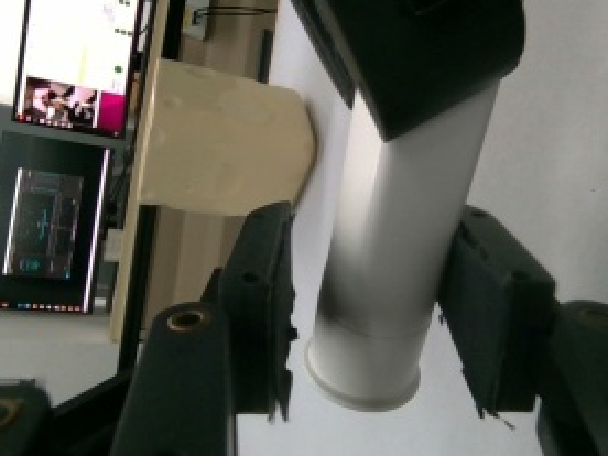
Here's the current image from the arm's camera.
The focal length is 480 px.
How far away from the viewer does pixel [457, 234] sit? ~82 mm
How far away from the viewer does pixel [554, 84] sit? ~142 mm
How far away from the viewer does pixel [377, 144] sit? ~70 mm
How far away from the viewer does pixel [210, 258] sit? ~1506 mm
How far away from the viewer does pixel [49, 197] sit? ~1715 mm
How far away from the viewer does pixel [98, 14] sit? ~1646 mm
